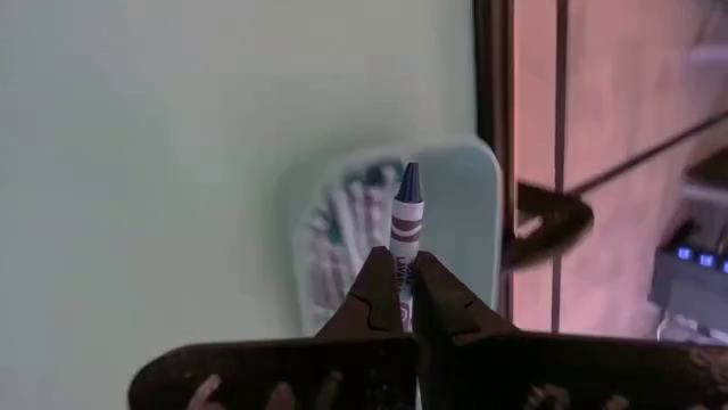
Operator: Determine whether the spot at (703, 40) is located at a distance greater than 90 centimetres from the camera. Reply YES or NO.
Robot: YES
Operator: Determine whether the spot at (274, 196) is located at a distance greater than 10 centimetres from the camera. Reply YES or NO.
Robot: YES
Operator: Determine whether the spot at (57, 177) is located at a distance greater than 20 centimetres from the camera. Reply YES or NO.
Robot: NO
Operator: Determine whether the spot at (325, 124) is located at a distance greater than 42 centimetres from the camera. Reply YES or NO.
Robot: NO
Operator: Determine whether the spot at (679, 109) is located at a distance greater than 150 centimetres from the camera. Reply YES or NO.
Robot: YES
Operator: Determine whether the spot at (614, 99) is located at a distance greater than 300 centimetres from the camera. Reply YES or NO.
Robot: NO
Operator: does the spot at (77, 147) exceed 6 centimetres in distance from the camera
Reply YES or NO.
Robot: YES
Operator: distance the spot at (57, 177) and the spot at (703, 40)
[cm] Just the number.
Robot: 273.9
